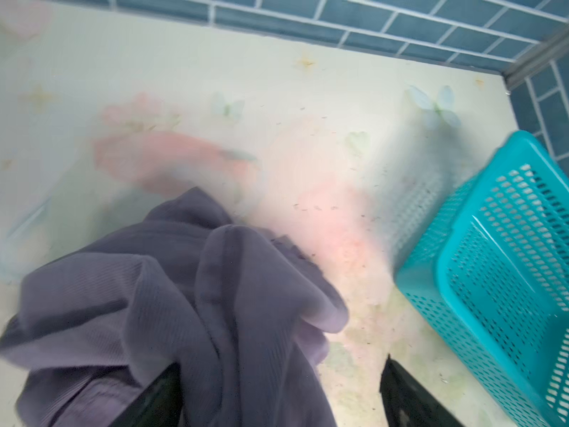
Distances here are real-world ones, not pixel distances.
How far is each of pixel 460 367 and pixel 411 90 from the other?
411 millimetres

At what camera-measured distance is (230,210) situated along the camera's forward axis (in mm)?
279

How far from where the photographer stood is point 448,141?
0.415m

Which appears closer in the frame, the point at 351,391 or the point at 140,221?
the point at 140,221

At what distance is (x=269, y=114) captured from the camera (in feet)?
1.063

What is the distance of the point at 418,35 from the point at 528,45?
25.2 cm

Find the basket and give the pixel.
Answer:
[466,259]

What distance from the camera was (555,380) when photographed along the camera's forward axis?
348mm

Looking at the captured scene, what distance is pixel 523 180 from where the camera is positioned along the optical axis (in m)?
0.324

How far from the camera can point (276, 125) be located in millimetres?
323

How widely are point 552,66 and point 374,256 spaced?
52.6 cm

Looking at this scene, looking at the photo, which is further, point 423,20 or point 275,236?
point 423,20

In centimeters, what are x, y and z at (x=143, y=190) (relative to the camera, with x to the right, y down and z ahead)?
(-15.1, -2.2, 25.7)

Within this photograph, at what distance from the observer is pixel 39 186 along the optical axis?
23.1 centimetres

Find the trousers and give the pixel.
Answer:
[171, 295]

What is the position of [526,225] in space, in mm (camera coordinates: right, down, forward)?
(362, 18, 357)

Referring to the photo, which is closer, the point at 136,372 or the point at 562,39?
the point at 136,372

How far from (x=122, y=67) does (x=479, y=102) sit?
593 mm

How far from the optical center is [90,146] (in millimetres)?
252
